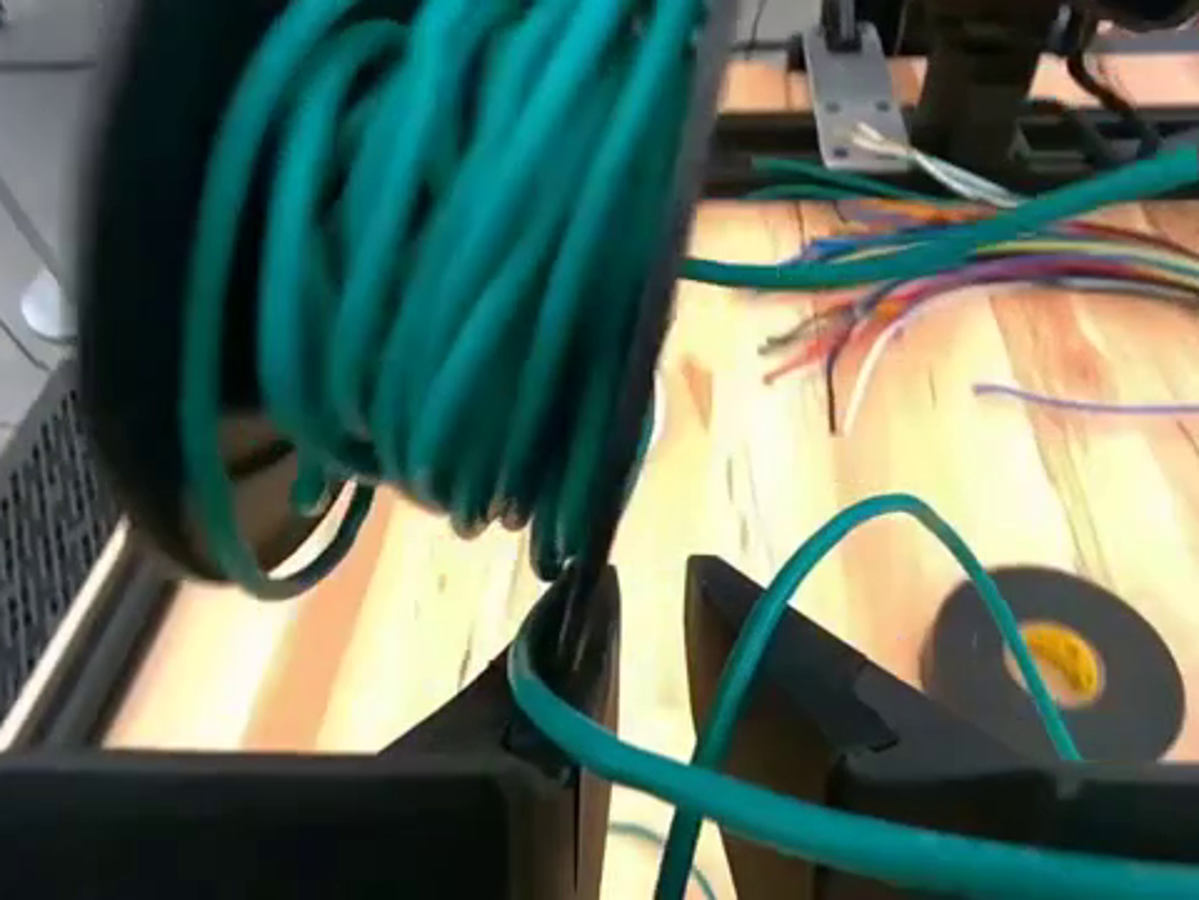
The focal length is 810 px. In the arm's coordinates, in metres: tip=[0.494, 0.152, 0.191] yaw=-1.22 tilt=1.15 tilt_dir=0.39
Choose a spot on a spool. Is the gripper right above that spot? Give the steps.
Spool: at (1102, 653)
Going straight down, the gripper lands at: (658, 599)
Offset right in the image: about 0.148 m
Offset up in the image: about 0.081 m (as if seen from straight overhead; perspective puts the point's pixel below the landing spot)
Image right, in the arm's axes = (cos(yaw), sin(yaw)) = (cos(-1.22), sin(-1.22)) = (0.344, -0.939)
Image up, in the arm's axes = (-sin(yaw), cos(yaw)) = (0.939, 0.344)
Move = offset right * image right + offset up * image up = 0.148 * (0.344, -0.939) + 0.081 * (0.939, 0.344) = (0.127, -0.111) m
Goal = tip + move = (0.494, 0.152) + (0.127, -0.111) = (0.621, 0.041) m
Length of the move = sqrt(0.127^2 + (-0.111)^2) = 0.169 m
Lined up (within 0.02 m)? 0.169 >= 0.02, so no
